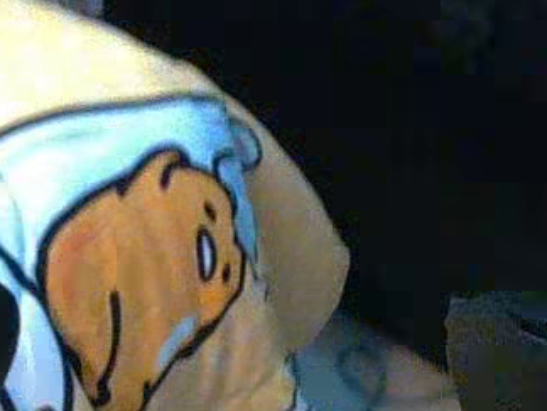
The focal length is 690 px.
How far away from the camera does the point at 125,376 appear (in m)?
0.295

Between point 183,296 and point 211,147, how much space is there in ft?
0.257

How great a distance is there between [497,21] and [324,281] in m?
0.257

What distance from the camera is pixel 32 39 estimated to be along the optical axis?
13.85 inches

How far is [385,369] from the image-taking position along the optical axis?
91.8 centimetres

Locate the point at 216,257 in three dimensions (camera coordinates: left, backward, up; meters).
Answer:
(0.028, -0.340, -0.026)

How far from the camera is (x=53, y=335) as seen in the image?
26.5 centimetres

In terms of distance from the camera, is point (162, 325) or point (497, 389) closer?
point (497, 389)

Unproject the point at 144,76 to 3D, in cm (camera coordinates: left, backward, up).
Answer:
(6.7, -35.4, 6.5)

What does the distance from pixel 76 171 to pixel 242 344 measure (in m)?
0.130

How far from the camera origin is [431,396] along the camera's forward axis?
89.0 centimetres

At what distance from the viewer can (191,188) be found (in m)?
0.333

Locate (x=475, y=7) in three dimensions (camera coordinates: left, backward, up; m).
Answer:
(-0.159, -0.595, 0.157)

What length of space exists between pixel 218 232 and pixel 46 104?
0.337ft

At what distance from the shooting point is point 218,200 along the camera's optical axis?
13.59 inches

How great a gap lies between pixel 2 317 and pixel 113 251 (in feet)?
0.689

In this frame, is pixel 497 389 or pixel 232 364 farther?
pixel 232 364

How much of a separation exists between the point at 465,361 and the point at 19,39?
316 millimetres

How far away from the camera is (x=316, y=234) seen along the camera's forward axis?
49.0 cm

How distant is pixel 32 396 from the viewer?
0.254m
